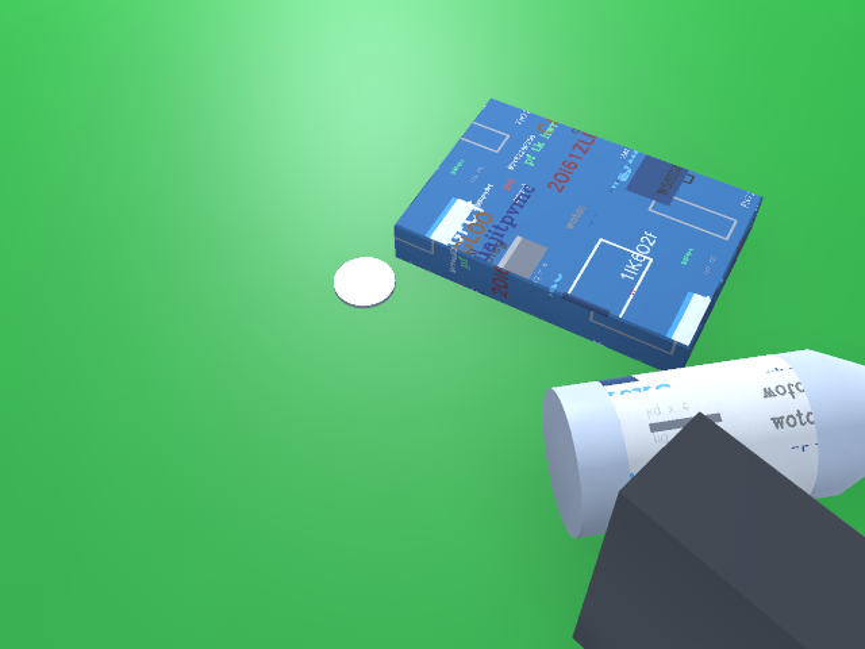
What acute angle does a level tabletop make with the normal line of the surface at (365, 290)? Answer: around 90°
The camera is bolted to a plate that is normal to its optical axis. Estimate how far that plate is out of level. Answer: around 36°
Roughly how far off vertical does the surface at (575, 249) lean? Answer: around 90°
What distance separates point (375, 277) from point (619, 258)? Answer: around 9 cm
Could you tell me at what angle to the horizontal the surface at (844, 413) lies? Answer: around 22°
